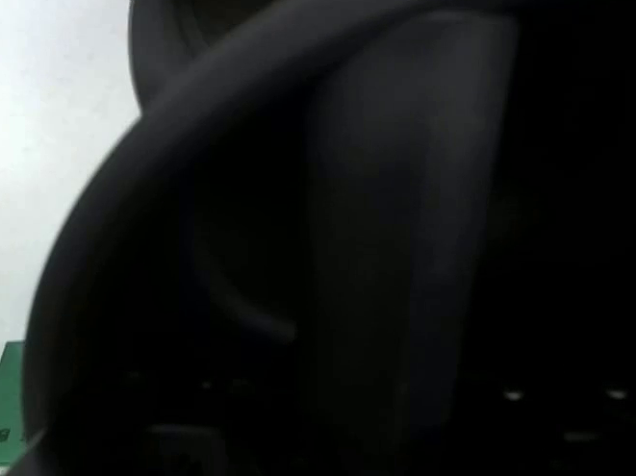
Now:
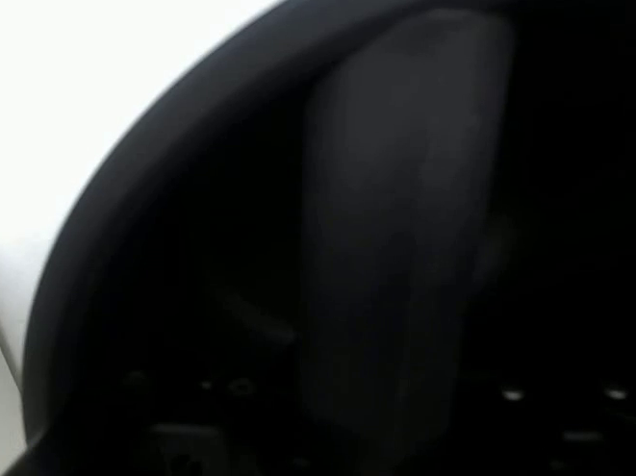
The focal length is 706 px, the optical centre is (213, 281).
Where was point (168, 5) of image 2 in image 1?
out of view
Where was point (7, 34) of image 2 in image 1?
out of view
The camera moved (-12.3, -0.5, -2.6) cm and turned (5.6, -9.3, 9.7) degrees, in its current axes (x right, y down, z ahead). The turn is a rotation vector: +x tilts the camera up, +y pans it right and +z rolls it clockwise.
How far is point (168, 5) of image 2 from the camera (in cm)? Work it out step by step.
In image 1: out of view, so can't triangulate
Depth by eye: about 40.9 cm
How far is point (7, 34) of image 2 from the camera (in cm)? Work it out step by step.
In image 1: out of view, so can't triangulate
Depth by eye: about 42.0 cm
